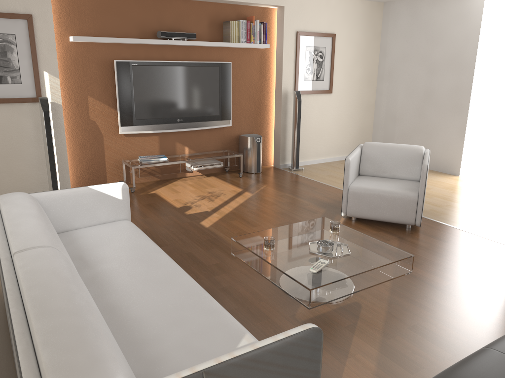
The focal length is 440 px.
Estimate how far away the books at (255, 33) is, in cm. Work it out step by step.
Edges: (255, 20), (255, 43)
Physical size ≈ 31.9 cm
Size in pixels = 43 - 20 = 23 px
Depth = focal length * physical size / size in pixels = 440 * 31.9 / 23 = 610.3 cm
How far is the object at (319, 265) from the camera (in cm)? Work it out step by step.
Edges: (311, 272), (325, 259)
Physical size ≈ 11.9 cm
Size in pixels = sqrt((325 - 311)^2 + (272 - 259)^2) = 19 px
Depth = focal length * physical size / size in pixels = 440 * 11.9 / 19 = 275.6 cm
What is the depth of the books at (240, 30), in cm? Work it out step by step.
Edges: (240, 19), (240, 43)
Physical size ≈ 32.0 cm
Size in pixels = 43 - 19 = 24 px
Depth = focal length * physical size / size in pixels = 440 * 32.0 / 24 = 586.7 cm
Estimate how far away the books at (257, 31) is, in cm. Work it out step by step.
Edges: (257, 19), (257, 43)
Physical size ≈ 33.8 cm
Size in pixels = 43 - 19 = 24 px
Depth = focal length * physical size / size in pixels = 440 * 33.8 / 24 = 619.7 cm
